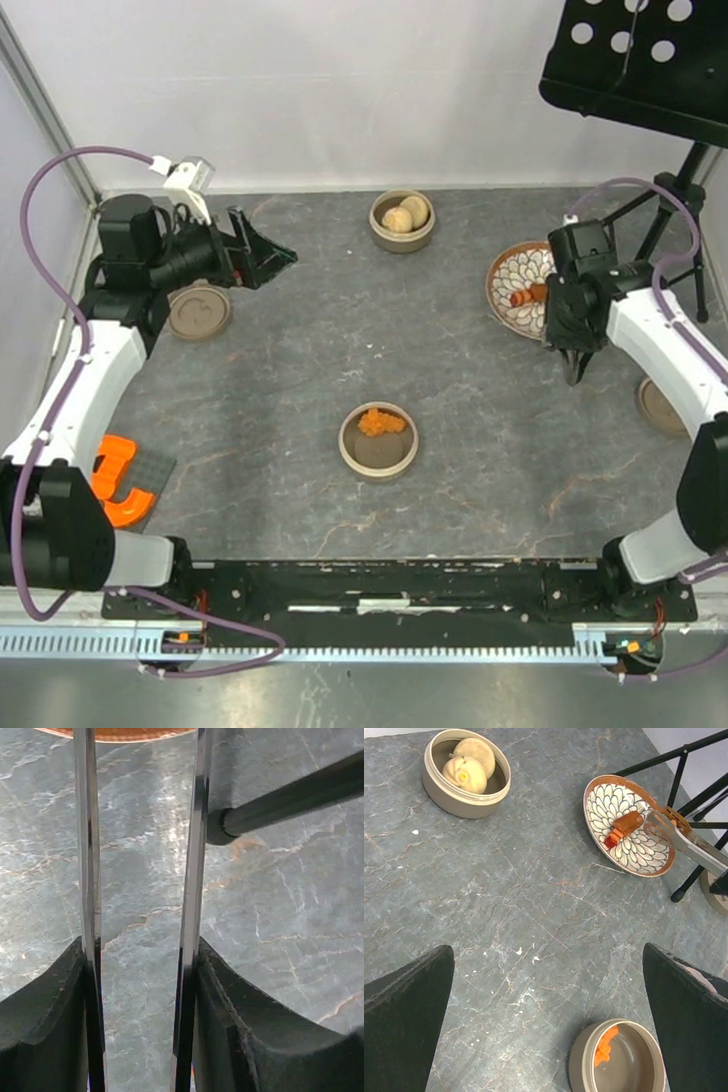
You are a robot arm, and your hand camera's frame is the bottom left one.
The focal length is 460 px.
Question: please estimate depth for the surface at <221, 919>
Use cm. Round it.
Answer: Approximately 28 cm

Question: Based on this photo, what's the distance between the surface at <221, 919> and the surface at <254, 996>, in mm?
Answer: Approximately 180 mm

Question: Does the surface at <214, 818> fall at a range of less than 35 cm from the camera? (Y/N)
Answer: Y

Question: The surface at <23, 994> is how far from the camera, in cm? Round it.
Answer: Approximately 9 cm

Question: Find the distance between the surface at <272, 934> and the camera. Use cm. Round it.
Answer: Approximately 28 cm

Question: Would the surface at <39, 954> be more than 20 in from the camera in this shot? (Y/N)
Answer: N

